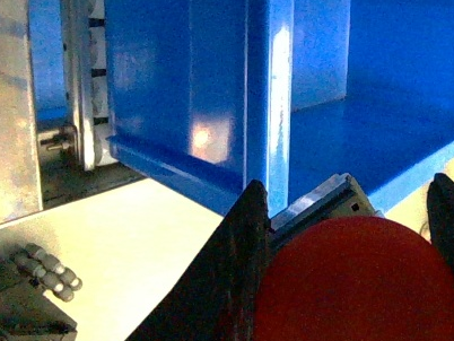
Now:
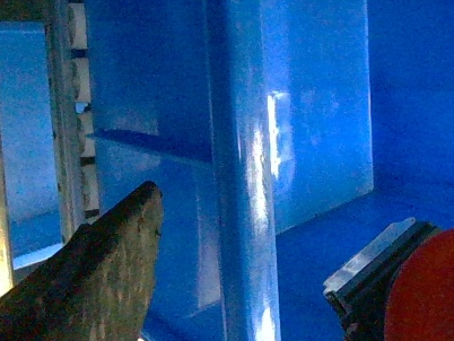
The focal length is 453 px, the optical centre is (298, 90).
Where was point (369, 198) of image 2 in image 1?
[342, 101]
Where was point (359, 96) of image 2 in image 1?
[341, 6]
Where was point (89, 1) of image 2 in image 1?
out of view
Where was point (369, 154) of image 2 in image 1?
[345, 62]
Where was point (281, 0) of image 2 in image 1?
out of view
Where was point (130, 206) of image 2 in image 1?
on the gripper
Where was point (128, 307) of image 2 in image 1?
on the gripper
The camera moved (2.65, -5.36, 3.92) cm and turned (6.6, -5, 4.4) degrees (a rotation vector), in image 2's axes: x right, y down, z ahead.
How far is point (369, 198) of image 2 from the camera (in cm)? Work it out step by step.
Same point in image 1: (342, 101)
Lens distortion: small
Corrected for the turn = (342, 101) rotated by (-6.6, 5, -4.4) degrees = (386, 149)
Disparity in y = 149 − 198 = -49 px
Pixels from centre = 149 − 90 = 59 px
Depth = (focal length × move down − pixels from centre × move ahead) / disparity = (453 × (-5.36) − 59 × 3.92) / (-49) = (-2428.08 − 231.28) / (-49) = -2659.36 / (-49) = 54.3 cm
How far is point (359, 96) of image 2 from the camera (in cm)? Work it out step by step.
Same point in image 1: (341, 6)
Lens distortion: small
Corrected for the turn = (341, 6) rotated by (-6.6, 5, -4.4) degrees = (376, 54)
Disparity in y = 54 − 96 = -42 px
Pixels from centre = 54 − 90 = -36 px
Depth = (focal length × move down − pixels from centre × move ahead) / disparity = (453 × (-5.36) − (-36) × 3.92) / (-42) = (-2428.08 − (-141.12)) / (-42) = -2286.96 / (-42) = 54.5 cm
